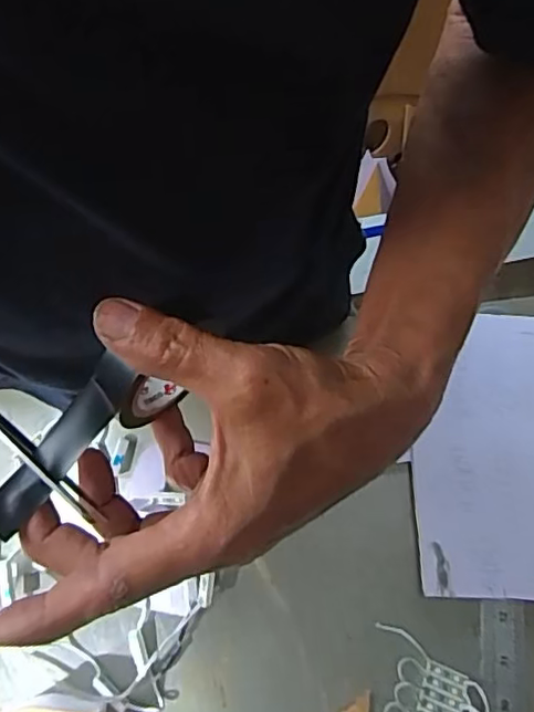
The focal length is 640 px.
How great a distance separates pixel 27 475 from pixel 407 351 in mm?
158

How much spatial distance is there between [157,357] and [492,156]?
0.179 metres

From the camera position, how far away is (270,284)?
0.350 meters

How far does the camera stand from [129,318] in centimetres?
23.7

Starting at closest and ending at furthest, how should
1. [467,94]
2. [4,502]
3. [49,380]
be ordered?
[4,502] → [467,94] → [49,380]

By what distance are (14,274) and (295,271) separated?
15.7 cm

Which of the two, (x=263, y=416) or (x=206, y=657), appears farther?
(x=206, y=657)

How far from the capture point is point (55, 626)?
22.5cm

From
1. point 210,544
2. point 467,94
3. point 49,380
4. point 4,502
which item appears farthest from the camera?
point 49,380

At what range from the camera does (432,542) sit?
0.450 meters

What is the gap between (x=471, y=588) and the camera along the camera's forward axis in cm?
44.4

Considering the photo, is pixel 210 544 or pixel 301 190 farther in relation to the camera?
pixel 301 190

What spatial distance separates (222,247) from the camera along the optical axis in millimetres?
304

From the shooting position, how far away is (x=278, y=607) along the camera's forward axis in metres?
0.438

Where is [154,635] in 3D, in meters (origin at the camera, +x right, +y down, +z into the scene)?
(-0.072, 0.174, 0.418)

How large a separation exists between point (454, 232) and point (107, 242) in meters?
0.150

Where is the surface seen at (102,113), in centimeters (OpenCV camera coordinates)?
(-6.4, -9.4, 23.5)

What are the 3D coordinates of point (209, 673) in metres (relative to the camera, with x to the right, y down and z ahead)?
(-0.037, 0.198, 0.421)

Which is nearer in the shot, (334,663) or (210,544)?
(210,544)

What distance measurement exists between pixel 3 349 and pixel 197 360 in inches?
5.44

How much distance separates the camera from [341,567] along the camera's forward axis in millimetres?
448

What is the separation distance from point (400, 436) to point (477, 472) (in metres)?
0.239

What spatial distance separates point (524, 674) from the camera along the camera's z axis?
0.440 metres
